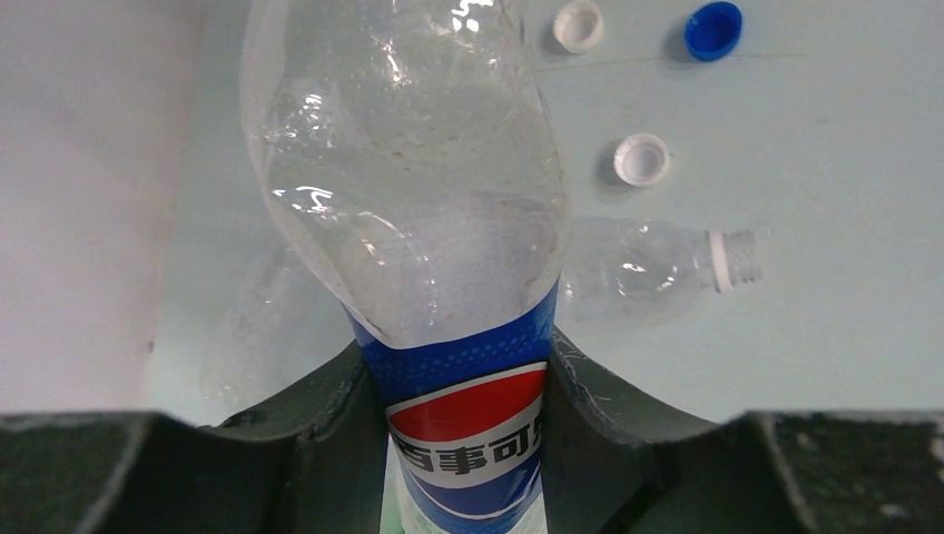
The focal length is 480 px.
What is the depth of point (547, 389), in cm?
10.3
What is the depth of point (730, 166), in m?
0.28
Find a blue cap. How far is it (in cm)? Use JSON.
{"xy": [713, 28], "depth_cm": 27.9}
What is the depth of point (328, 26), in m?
0.07
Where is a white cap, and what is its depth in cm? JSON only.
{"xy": [640, 158], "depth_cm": 29.8}
